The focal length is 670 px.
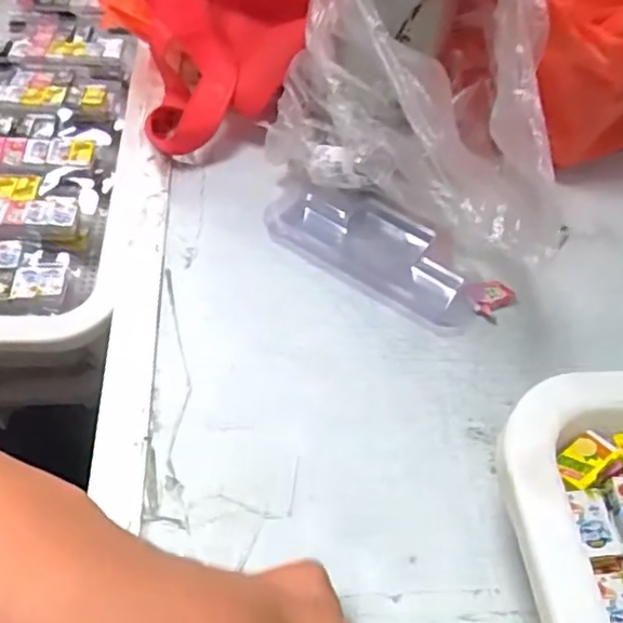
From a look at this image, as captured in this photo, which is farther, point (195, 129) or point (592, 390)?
point (195, 129)

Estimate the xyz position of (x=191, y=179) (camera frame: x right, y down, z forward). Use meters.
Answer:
(-0.081, -0.090, 0.454)

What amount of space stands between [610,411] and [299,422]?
0.481 ft

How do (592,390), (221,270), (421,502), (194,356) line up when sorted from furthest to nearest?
(221,270) > (194,356) > (421,502) > (592,390)

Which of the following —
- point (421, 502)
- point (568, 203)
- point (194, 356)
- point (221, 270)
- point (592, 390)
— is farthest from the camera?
point (568, 203)

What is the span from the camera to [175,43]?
18.65 inches

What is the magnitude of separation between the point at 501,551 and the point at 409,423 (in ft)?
0.246

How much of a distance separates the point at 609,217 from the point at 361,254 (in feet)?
0.574

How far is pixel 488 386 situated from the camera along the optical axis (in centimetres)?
36.3

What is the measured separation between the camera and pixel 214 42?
1.494ft

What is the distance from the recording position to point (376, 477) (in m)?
0.325

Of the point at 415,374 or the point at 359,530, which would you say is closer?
the point at 359,530

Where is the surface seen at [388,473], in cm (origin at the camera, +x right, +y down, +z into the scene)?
(3.8, 7.9, 32.7)

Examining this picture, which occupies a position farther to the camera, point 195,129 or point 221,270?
point 195,129

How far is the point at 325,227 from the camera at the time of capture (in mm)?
430

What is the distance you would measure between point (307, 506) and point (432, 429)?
0.077 meters

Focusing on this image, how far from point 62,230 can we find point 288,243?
178 mm

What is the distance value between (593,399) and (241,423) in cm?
16.6

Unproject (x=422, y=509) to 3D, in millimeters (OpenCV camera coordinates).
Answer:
(52, 94, 314)

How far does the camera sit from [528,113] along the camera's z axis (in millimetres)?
295

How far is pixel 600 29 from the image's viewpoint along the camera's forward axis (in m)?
0.391

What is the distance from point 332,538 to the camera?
0.303 metres

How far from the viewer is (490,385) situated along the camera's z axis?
14.34 inches
